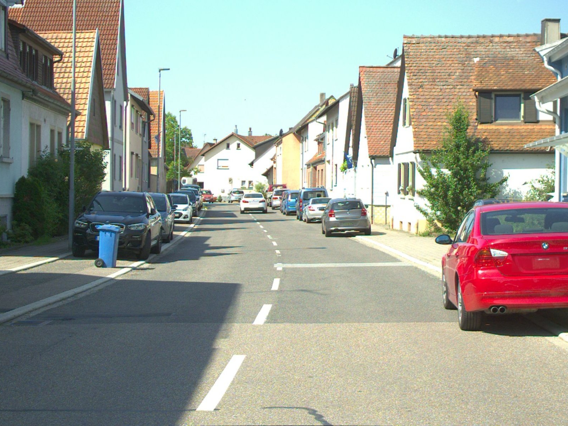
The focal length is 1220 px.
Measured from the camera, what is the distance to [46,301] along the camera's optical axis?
17.9 m

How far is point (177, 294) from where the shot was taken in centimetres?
2025

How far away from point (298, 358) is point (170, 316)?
4.41 metres

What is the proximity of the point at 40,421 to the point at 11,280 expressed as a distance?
535 inches

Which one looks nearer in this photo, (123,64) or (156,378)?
(156,378)

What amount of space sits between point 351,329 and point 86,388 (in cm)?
523

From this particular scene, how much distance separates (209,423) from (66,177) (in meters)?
31.0

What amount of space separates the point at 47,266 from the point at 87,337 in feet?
42.4

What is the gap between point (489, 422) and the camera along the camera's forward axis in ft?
27.8

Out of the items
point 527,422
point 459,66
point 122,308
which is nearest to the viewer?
point 527,422

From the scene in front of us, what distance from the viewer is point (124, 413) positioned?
8734mm

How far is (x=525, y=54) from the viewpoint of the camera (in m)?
47.2

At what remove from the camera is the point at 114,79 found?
54.3 meters

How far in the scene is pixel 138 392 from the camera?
31.5 ft

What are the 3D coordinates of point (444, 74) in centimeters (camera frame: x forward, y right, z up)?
(4738, 625, 538)

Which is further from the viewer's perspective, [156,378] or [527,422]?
[156,378]

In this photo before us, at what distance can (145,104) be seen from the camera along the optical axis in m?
73.8

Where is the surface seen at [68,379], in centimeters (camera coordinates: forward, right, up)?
(1035, -183, -141)

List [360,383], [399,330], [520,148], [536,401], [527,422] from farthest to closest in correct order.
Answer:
[520,148], [399,330], [360,383], [536,401], [527,422]

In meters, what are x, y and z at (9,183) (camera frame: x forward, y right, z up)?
(33.61, -7.59, 0.81)

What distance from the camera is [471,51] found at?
4780cm

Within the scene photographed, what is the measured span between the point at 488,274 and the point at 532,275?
1.53 feet

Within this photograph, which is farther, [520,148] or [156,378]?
[520,148]
